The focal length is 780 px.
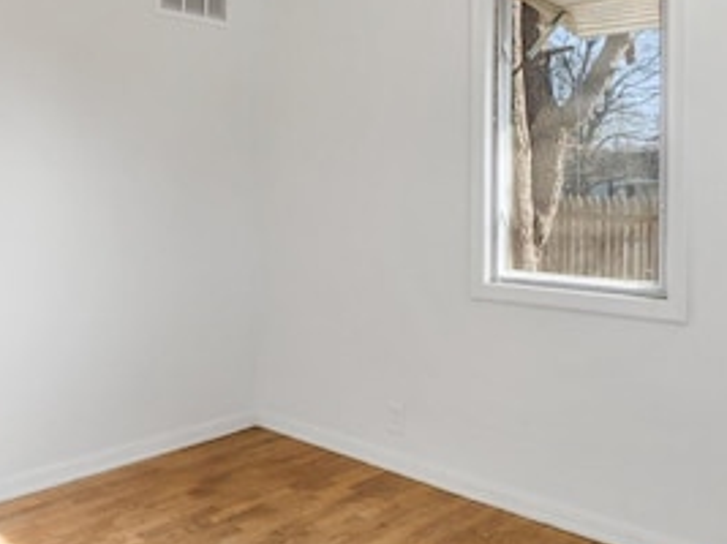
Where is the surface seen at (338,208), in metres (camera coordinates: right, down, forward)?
(-0.14, -0.32, 3.78)

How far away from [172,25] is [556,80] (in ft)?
5.71

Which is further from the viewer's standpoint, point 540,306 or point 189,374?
point 189,374

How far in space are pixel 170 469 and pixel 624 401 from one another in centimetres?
191

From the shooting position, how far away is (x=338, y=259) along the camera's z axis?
3.81 m

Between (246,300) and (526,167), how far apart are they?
5.28ft

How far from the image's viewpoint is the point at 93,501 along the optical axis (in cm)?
312

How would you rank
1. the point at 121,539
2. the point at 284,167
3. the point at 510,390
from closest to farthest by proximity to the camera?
the point at 121,539 < the point at 510,390 < the point at 284,167

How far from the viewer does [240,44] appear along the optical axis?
3890mm

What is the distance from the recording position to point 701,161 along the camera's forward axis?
283 centimetres

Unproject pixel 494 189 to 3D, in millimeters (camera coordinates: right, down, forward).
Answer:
(514, -356, 3335)

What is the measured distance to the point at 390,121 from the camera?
140 inches

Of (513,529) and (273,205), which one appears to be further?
(273,205)

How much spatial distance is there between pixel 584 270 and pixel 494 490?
3.15 feet

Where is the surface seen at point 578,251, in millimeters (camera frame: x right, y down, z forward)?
(811, -96, 3244)

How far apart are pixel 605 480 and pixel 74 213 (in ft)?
7.68

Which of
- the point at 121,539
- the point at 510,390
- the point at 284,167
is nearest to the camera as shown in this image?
the point at 121,539

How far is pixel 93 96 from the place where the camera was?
3228 mm

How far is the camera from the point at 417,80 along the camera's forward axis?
346cm

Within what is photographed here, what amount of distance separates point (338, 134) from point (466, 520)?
177 cm

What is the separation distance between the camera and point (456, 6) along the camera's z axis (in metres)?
3.32

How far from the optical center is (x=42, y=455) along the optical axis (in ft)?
10.6
